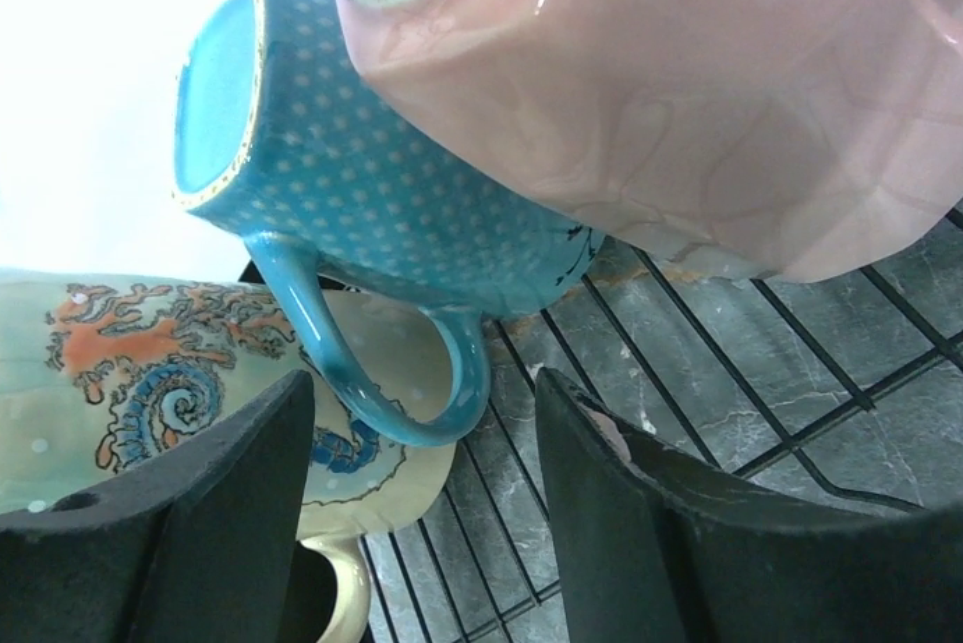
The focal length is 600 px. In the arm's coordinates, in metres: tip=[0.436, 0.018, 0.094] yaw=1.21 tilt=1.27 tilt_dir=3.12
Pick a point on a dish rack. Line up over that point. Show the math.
Dish rack: pixel (824, 385)
Where the gripper would land: (418, 385)
Error right in the image ≈ 0.069 m
Error up in the image ≈ -0.001 m
Image right, in the arm's axes = (cos(yaw), sin(yaw)) = (cos(1.21), sin(1.21)) = (0.353, 0.936)
Image up, in the arm's axes = (-sin(yaw), cos(yaw)) = (-0.936, 0.353)
Move = error right · image right + error up · image up = 0.069 · (0.353, 0.936) + (-0.001) · (-0.936, 0.353) = (0.025, 0.064) m
Target = tip + move = (0.436, 0.018) + (0.025, 0.064) = (0.461, 0.082) m
Distance to move = √(0.025² + 0.064²) = 0.069 m
Lined up before the move (within 0.02 m)? 0.069 ≥ 0.02, so no
